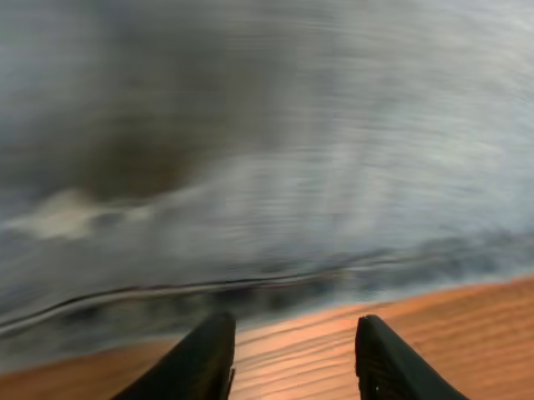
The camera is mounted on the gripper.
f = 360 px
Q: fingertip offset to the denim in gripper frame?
Left by 0.4 in, up by 0.8 in, forward by 2.8 in
